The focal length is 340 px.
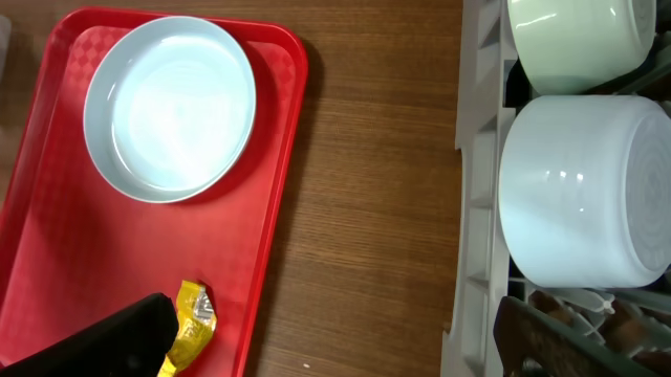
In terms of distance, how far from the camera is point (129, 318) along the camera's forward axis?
75mm

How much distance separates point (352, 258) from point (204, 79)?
22.7cm

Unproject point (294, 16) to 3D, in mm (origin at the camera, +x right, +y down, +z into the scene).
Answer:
(-38, -170, 335)

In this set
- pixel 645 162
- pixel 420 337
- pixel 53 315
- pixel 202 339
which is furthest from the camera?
pixel 53 315

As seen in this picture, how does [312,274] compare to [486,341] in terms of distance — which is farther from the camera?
[312,274]

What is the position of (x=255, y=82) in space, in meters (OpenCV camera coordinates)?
(-0.070, -0.097, 0.312)

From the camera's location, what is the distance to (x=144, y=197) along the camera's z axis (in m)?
0.324

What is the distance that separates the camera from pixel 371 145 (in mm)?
308

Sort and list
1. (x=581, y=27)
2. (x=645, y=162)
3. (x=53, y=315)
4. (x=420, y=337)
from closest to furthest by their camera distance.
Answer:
(x=645, y=162), (x=581, y=27), (x=420, y=337), (x=53, y=315)

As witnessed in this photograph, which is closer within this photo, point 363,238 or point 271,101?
point 363,238

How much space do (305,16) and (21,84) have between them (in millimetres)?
339

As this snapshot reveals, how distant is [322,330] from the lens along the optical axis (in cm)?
29.9

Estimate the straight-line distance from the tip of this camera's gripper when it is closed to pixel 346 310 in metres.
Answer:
0.216

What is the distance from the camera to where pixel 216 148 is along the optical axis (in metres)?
0.329

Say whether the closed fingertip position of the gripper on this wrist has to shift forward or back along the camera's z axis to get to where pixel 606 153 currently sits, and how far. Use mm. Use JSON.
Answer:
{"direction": "forward", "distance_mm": 54}

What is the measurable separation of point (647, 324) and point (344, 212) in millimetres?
239

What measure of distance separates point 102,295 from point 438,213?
339mm

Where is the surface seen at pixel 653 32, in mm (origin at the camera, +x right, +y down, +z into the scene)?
(192, -93, 202)

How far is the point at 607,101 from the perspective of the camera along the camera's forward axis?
0.536 feet

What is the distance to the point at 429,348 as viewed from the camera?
11.10 inches

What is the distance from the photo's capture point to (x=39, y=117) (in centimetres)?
36.9

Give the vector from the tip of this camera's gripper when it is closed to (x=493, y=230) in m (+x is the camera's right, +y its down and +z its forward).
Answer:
(0.090, -0.011, 0.093)

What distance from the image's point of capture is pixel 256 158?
32.5cm

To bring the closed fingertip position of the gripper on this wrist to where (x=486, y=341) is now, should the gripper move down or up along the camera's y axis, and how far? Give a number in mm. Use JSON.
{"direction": "down", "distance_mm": 50}

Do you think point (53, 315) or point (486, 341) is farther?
point (53, 315)

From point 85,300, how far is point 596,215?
429mm

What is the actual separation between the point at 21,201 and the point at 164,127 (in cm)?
18.4
